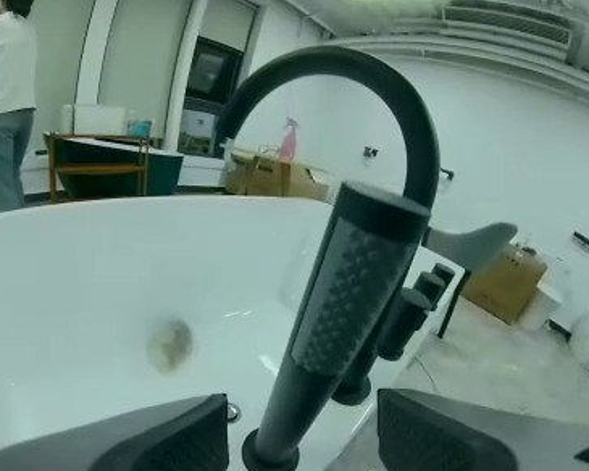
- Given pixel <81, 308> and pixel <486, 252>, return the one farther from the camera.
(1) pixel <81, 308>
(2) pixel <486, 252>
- (2) pixel <486, 252>
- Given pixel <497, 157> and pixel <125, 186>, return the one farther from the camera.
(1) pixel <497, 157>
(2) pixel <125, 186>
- (1) pixel <497, 157>
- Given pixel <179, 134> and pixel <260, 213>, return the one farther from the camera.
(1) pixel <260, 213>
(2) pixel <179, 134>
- (2) pixel <179, 134>
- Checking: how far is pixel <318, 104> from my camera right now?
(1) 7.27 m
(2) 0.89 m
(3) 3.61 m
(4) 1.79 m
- (3) 3.61 m
